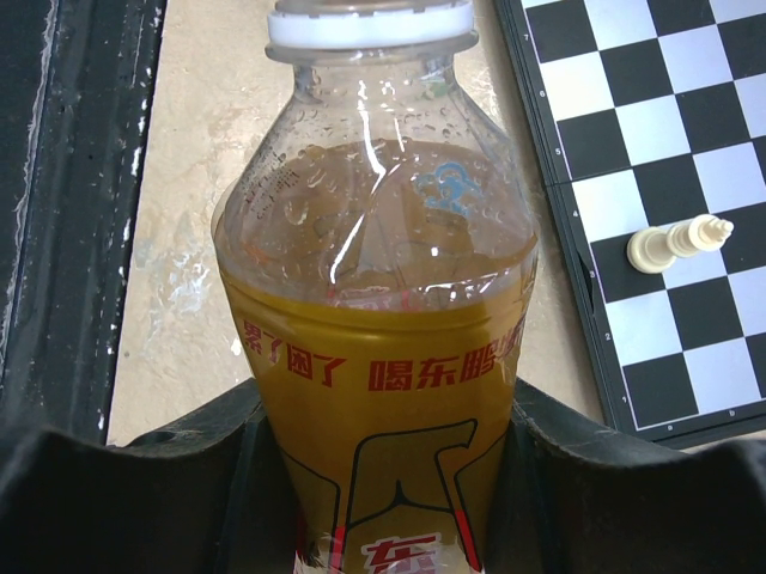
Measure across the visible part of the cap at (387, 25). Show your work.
Physical span ≈ 2.9 cm
Edges: (268, 25), (473, 25)
Span in pixels = 473 - 268 = 205 px
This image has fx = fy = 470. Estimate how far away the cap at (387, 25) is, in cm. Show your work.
Distance = focal length * physical span / span in pixels = 470 * 2.9 / 205 = 6.6 cm
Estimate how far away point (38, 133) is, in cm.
28.3
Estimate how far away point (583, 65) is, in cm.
27.0
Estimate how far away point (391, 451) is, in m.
0.077
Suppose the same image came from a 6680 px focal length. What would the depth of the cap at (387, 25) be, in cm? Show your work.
Distance = focal length * physical span / span in pixels = 6680 * 2.9 / 205 = 94.5 cm
